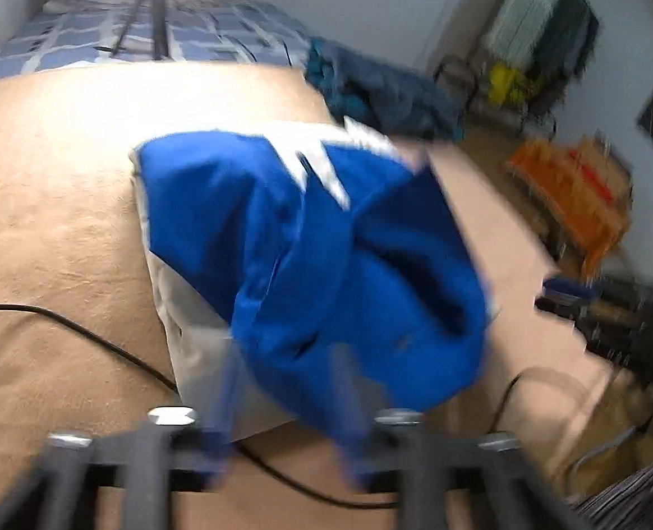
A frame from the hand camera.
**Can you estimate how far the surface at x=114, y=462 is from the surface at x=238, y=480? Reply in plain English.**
The estimated distance from the surface at x=114, y=462 to the surface at x=238, y=480 is 5.7 inches.

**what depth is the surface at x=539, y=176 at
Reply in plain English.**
From where the picture was taken, the surface at x=539, y=176 is about 60.6 inches away.

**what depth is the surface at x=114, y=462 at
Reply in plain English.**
The picture puts the surface at x=114, y=462 at a depth of 2.4 inches.

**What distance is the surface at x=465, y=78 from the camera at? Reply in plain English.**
By my estimate, the surface at x=465, y=78 is 73.8 inches from the camera.

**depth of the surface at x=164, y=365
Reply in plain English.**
Relative to the camera, the surface at x=164, y=365 sits at a depth of 8.0 inches.

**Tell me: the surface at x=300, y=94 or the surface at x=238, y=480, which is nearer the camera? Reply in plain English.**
Depth-wise, of the surface at x=300, y=94 and the surface at x=238, y=480, the nearer is the surface at x=238, y=480.

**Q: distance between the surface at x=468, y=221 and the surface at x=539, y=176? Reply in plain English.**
The surface at x=468, y=221 and the surface at x=539, y=176 sit about 57.7 inches from each other.

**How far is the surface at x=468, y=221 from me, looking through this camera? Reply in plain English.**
The distance from the camera to the surface at x=468, y=221 is 18.9 inches.

